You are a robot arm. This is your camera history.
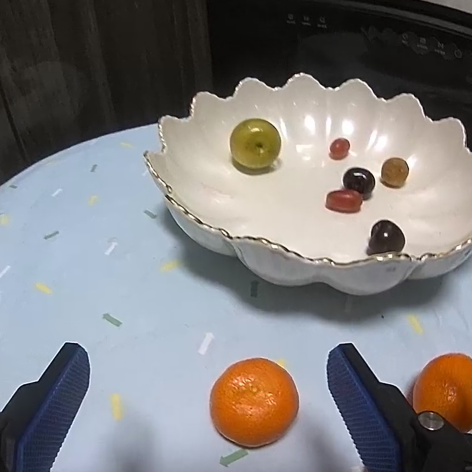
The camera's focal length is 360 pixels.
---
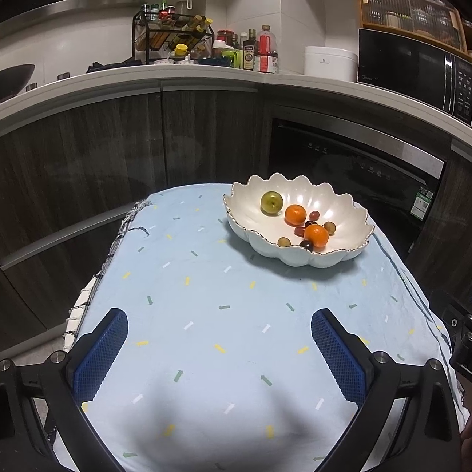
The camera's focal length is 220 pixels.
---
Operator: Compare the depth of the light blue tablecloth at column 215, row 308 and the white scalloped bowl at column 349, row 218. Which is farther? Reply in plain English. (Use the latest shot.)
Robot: The more distant is the white scalloped bowl.
